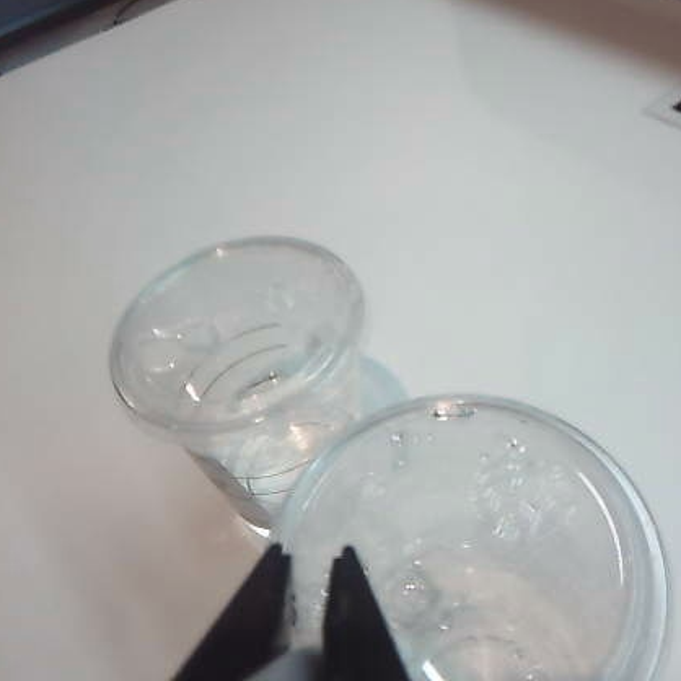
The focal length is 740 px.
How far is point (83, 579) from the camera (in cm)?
34.8
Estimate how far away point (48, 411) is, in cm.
42.4
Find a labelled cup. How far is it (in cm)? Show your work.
Location: (233, 354)
Endpoints: (176, 440), (341, 262)
Apparent size = sqrt((341 - 176)**2 + (440 - 262)**2) = 243 px
Actual size ~ 8.9 cm
Depth = focal length * actual size / apparent size = 740 * 8.9 / 243 = 27.1 cm
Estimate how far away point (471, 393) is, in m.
0.386
